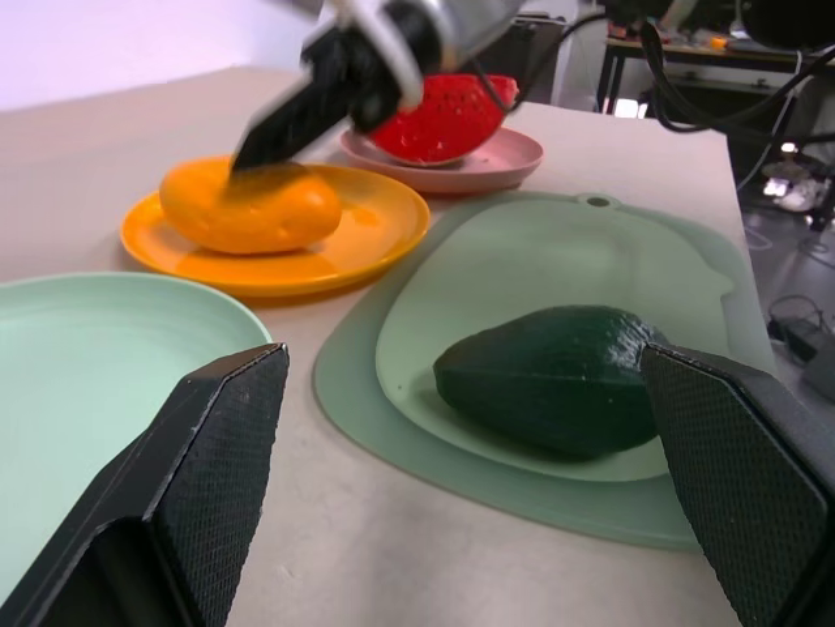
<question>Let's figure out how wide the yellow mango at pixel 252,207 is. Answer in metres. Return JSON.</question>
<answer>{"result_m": 0.05}</answer>
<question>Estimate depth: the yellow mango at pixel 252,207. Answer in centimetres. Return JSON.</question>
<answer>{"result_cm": 29}</answer>
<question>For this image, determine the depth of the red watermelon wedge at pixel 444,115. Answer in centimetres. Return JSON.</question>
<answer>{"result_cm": 46}</answer>
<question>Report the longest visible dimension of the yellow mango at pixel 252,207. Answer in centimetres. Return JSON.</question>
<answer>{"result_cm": 10}</answer>
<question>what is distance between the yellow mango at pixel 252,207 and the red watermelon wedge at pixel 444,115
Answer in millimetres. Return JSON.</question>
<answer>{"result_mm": 238}</answer>
